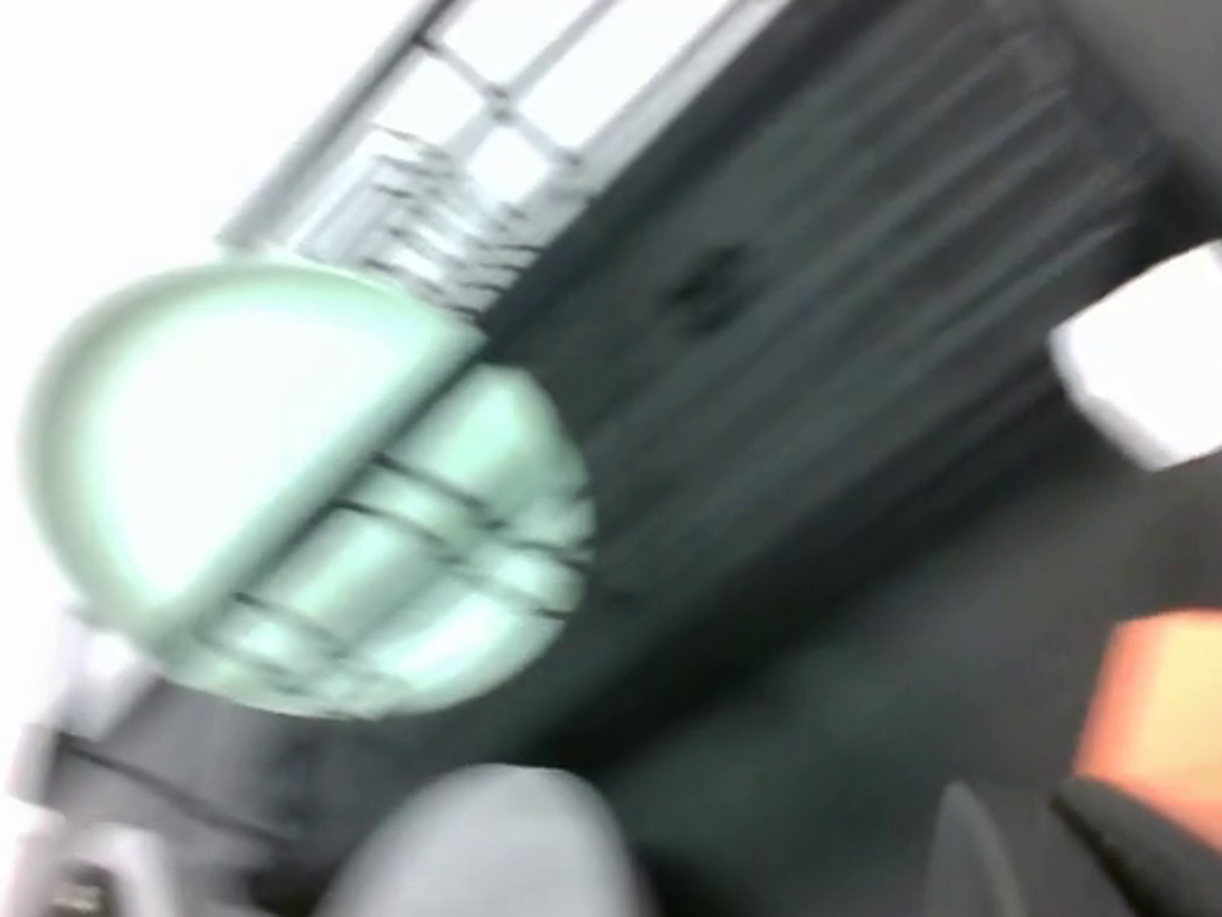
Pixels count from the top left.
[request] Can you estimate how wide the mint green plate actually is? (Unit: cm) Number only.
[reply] 19.7
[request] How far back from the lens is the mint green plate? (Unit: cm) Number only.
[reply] 45.6
